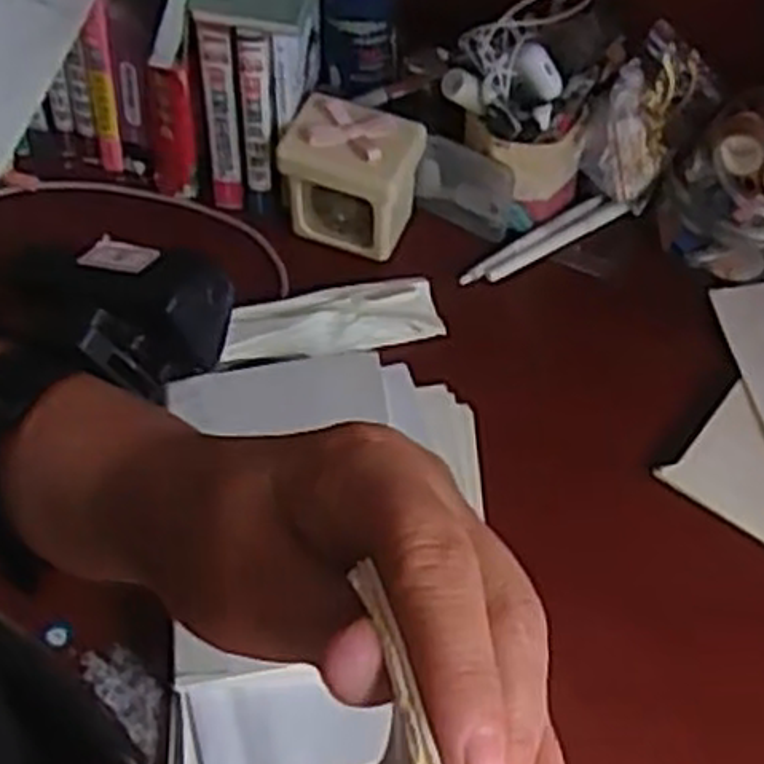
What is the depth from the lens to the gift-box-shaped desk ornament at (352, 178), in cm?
81.3
